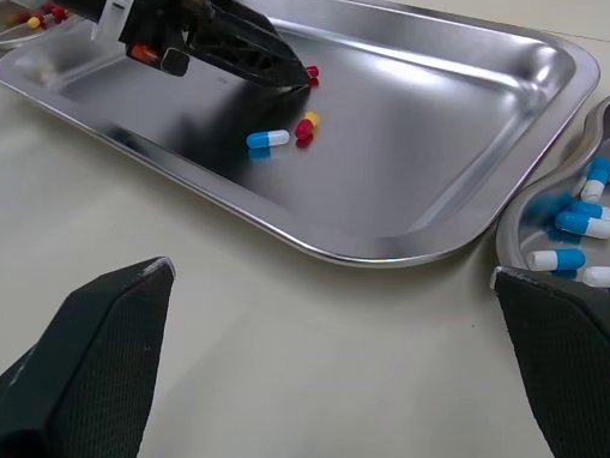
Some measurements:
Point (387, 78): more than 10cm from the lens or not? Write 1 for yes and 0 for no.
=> 1
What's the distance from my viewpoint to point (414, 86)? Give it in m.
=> 0.277m, roughly.
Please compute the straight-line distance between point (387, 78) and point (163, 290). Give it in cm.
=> The distance is about 23.2cm.
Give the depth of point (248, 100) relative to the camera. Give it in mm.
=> I'd say 282mm.
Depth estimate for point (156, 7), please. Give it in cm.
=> It's roughly 22.7cm from the lens.
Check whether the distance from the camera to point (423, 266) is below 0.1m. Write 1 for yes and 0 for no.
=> 0
